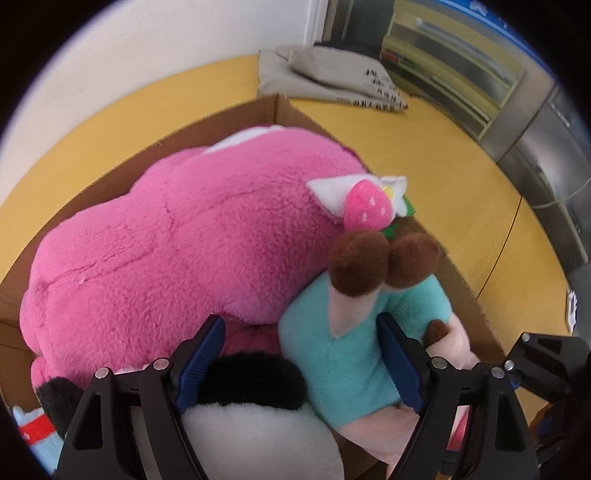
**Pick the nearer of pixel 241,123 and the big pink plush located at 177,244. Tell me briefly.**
Closer: the big pink plush located at 177,244

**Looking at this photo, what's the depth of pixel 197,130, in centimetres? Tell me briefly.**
Approximately 17.3cm.

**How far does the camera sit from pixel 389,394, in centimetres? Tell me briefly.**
Its depth is about 8.5cm.

